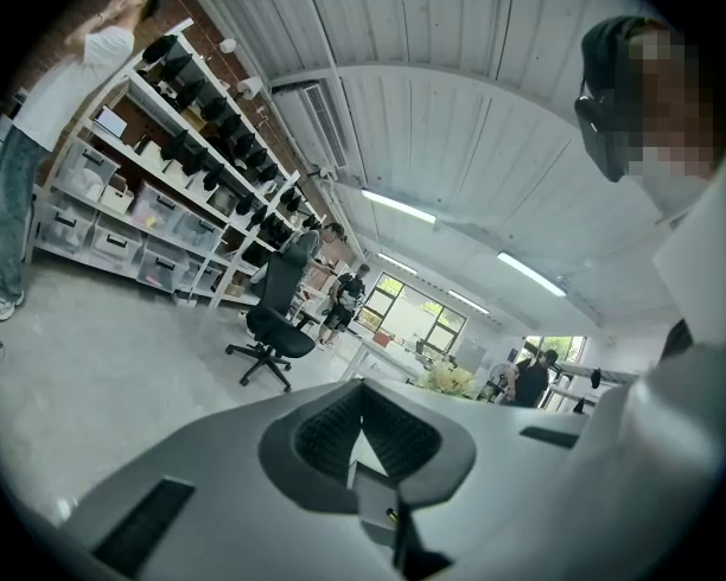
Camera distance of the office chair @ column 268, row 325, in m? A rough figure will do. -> 1.1 meters.
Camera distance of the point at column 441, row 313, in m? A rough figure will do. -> 4.7 meters.
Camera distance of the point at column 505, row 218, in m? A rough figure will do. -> 1.9 meters.
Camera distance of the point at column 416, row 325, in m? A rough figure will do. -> 4.7 meters.
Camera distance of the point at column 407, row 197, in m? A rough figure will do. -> 2.7 meters.
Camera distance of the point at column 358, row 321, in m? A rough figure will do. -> 5.1 meters.
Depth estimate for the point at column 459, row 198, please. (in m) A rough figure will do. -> 2.1 meters.
